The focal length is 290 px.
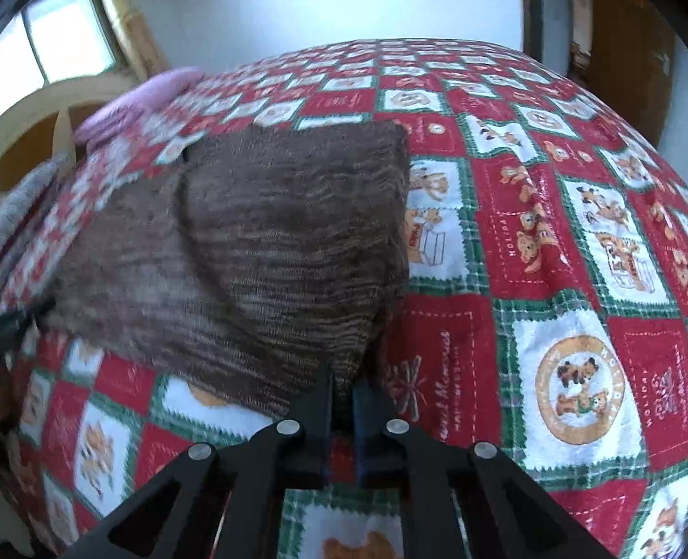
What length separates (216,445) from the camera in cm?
11.2

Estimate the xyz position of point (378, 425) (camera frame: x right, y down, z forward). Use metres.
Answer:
(0.011, 0.043, 0.077)

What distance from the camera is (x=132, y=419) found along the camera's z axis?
123 mm

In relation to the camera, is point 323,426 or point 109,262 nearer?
point 323,426

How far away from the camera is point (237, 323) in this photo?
0.146 metres

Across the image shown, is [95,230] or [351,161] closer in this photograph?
[351,161]

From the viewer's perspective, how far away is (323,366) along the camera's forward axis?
0.370 ft

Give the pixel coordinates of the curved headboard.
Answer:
(21, 133)

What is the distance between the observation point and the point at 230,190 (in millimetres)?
221

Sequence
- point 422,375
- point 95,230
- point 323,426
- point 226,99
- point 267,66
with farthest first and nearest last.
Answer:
point 267,66 → point 226,99 → point 95,230 → point 422,375 → point 323,426

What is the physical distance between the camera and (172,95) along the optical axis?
84.2 centimetres

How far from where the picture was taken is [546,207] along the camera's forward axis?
0.564 ft

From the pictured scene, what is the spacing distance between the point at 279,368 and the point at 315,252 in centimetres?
6.8

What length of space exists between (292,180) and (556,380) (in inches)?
8.52

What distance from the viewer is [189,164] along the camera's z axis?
0.302 m

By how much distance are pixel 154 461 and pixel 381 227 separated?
0.620 ft

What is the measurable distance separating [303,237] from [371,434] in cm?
12.5

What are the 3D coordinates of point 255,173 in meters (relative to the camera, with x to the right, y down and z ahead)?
(-0.077, -0.093, 0.229)
